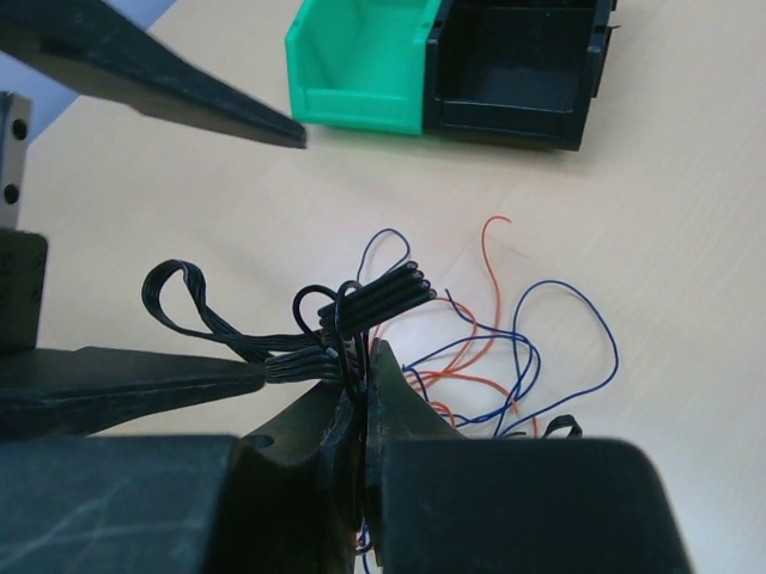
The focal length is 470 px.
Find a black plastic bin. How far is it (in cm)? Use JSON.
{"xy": [515, 66], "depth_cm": 40.8}
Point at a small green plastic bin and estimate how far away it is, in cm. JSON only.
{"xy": [354, 50], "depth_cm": 46.3}
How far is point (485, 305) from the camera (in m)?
0.34
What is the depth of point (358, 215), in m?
0.39
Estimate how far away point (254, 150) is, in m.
0.45
